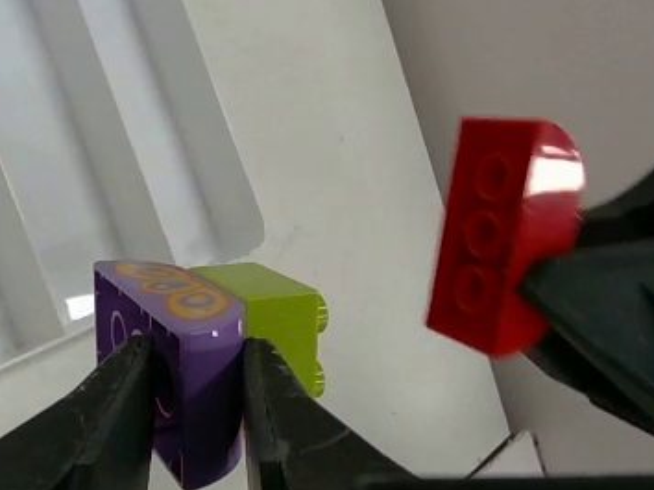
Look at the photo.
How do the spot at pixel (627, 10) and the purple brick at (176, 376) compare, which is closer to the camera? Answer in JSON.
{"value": "purple brick at (176, 376)"}
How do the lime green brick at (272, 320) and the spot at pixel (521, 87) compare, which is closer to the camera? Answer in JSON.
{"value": "lime green brick at (272, 320)"}
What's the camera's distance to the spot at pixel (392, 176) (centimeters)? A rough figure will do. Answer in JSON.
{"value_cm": 68}
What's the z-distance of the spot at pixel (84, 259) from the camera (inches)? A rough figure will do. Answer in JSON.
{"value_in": 14}
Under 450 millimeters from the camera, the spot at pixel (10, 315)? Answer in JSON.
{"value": true}
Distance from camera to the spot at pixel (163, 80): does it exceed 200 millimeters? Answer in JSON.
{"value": true}
